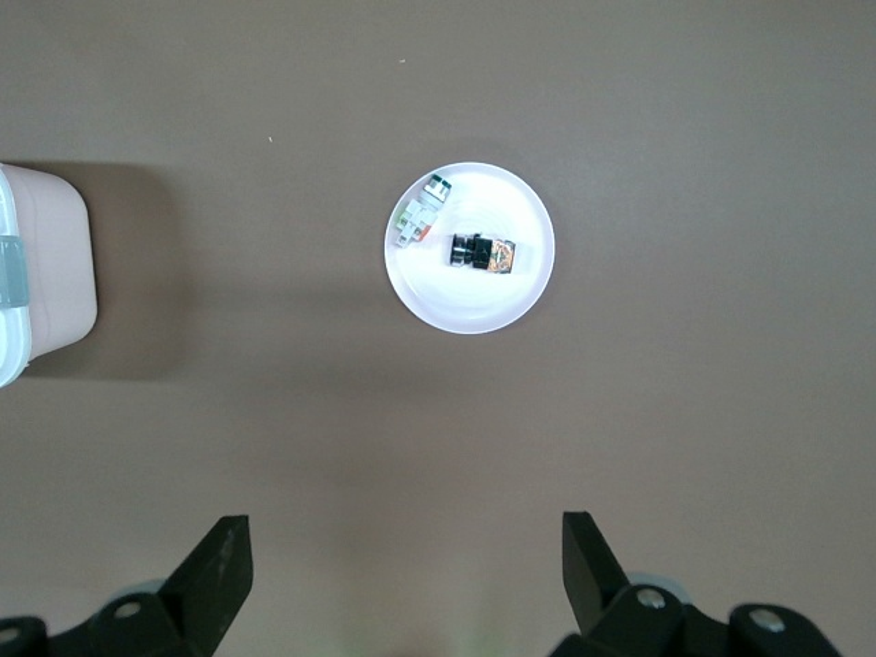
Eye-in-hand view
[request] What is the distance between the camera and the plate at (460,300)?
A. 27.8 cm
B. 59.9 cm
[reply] B
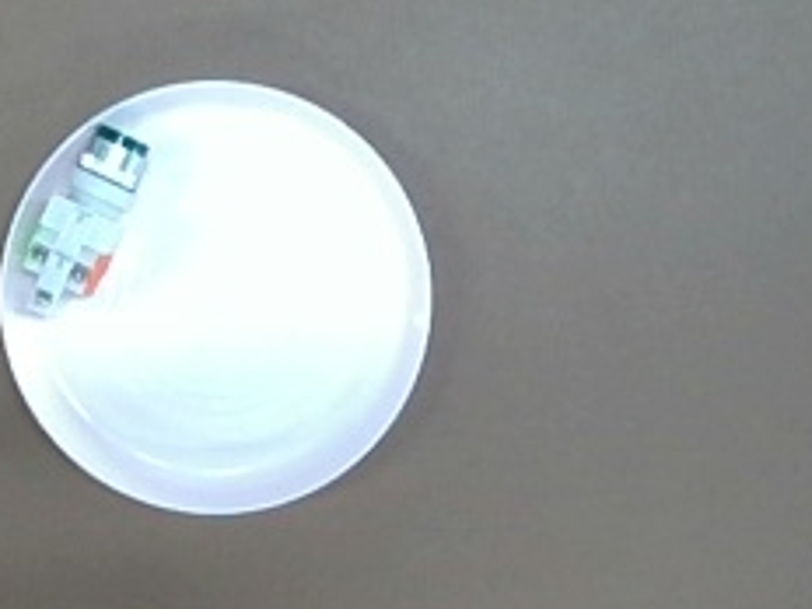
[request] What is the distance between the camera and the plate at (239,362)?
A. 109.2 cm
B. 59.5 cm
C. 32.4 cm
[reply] B
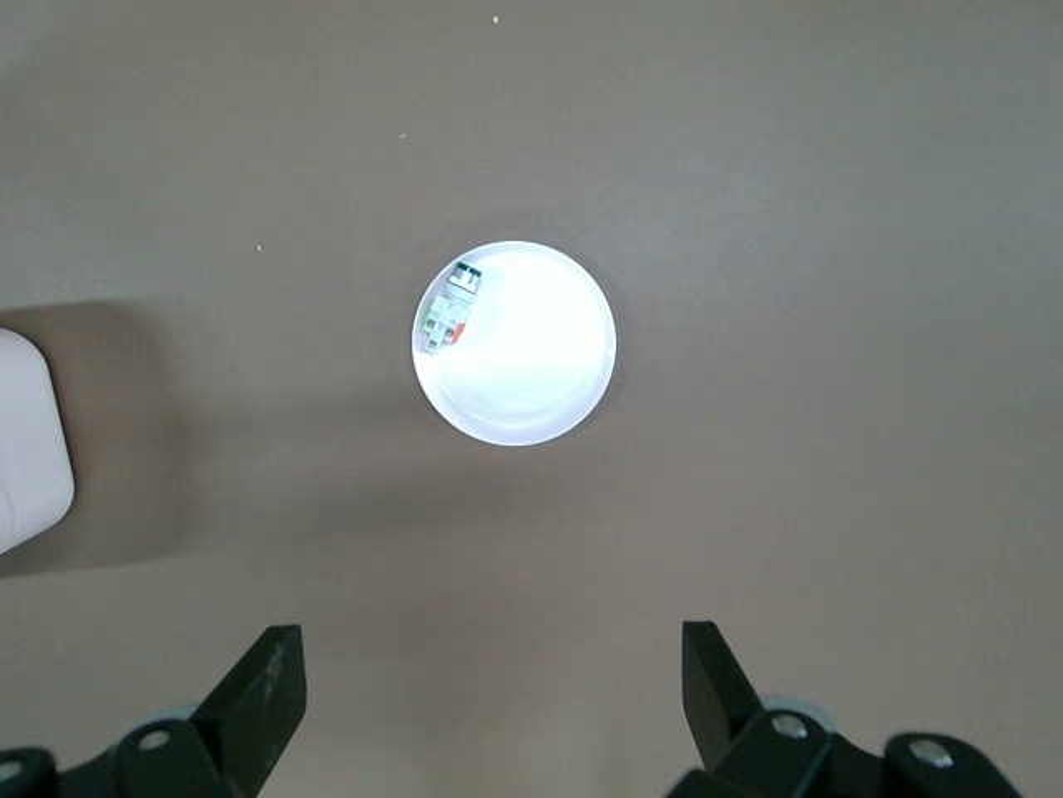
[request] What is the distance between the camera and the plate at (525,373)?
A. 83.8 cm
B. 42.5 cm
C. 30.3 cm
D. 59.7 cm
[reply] D
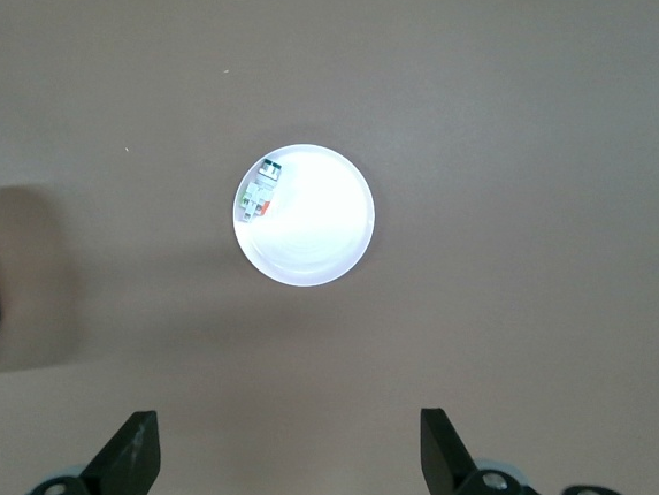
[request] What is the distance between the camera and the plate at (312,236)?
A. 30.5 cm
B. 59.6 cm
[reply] B
